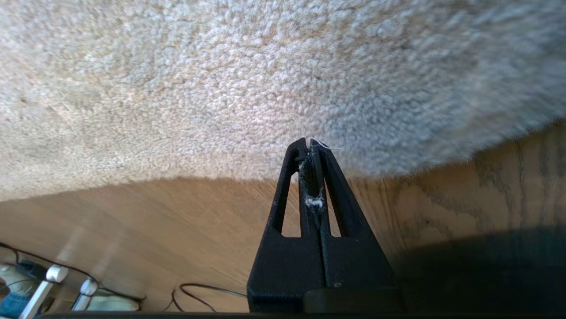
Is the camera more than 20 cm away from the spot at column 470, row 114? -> No.
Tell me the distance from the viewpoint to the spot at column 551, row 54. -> 0.114 m.
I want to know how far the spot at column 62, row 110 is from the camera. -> 0.218 m.
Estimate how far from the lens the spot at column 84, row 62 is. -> 0.173 m.
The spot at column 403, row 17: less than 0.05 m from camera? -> No.
